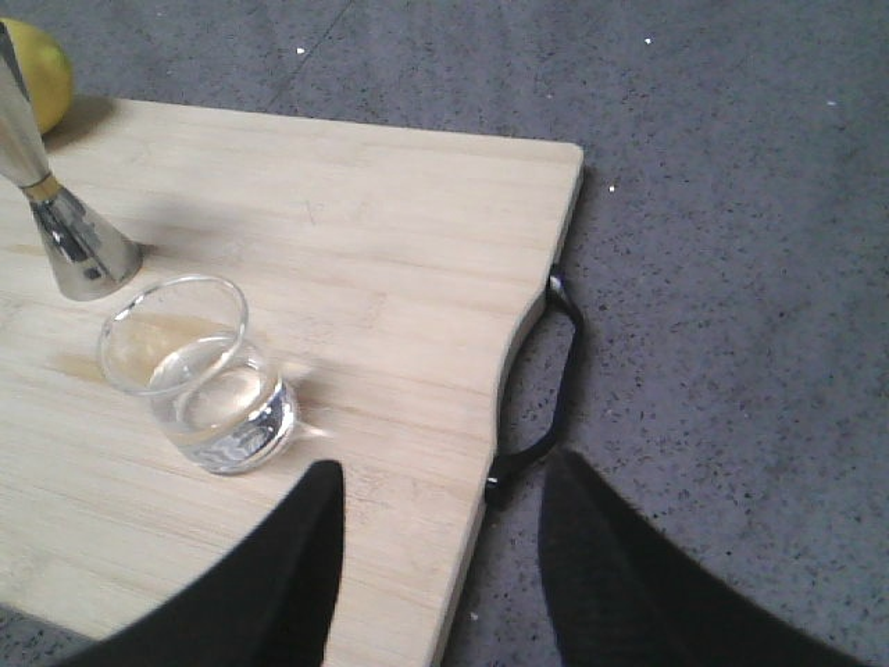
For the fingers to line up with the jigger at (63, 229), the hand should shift 16.5 centimetres to the left.
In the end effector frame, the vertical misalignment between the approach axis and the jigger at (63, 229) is 0.3 centimetres up.
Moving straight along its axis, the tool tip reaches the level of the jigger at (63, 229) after 19.5 centimetres.
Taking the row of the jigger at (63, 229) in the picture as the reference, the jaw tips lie below it.
